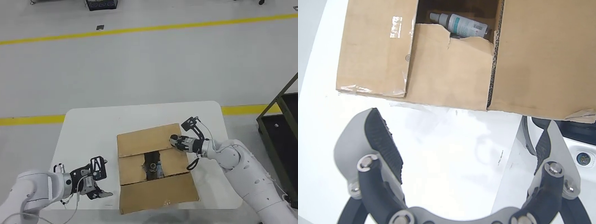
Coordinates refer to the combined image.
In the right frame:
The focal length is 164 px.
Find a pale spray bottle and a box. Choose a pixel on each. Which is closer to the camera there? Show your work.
Pale spray bottle: pixel (462, 26), depth ≈ 34.7 cm
Box: pixel (546, 16), depth ≈ 19.1 cm
Depths: 19.1 < 34.7
Closer: box
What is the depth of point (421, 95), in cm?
23.9
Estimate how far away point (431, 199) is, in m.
0.400
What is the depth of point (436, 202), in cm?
39.8
